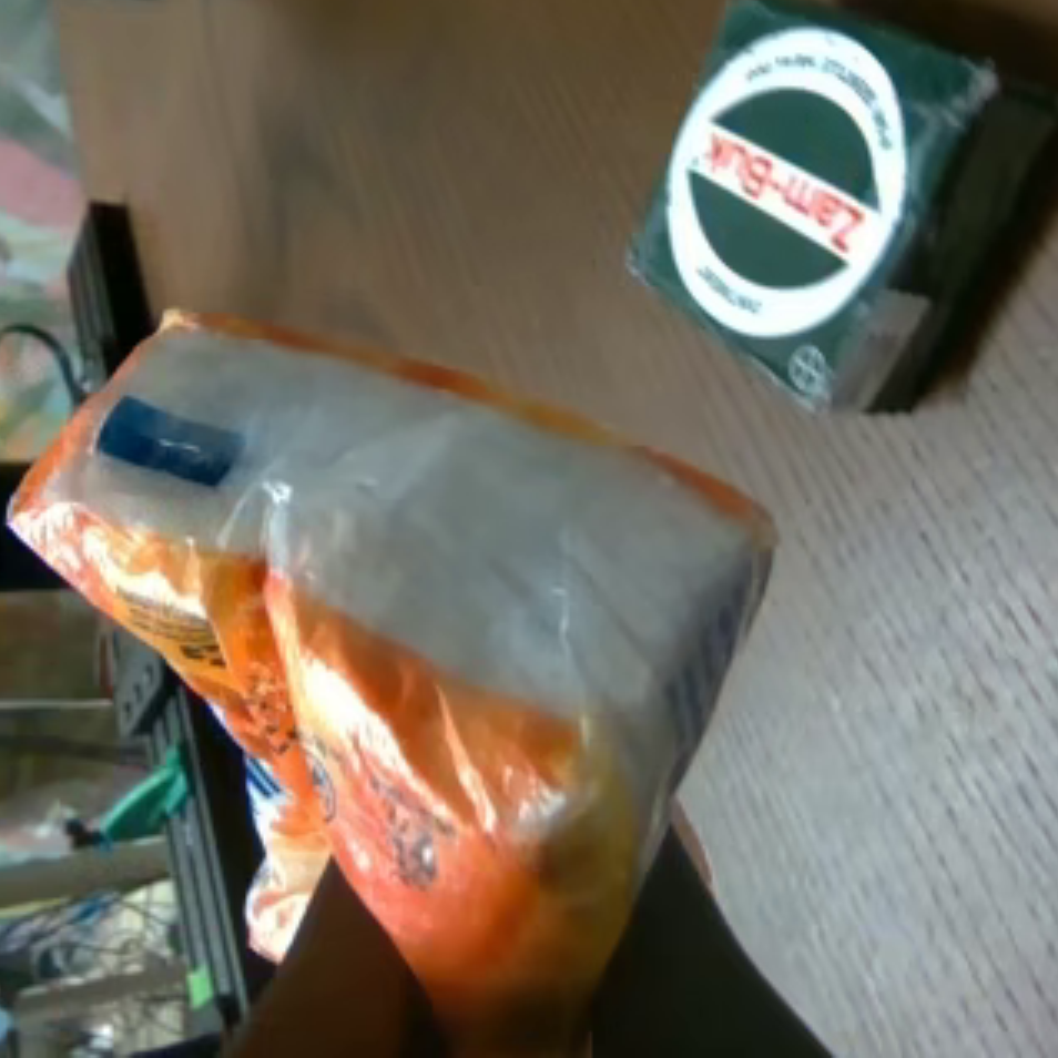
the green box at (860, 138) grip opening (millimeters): 65
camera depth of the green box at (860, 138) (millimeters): 187
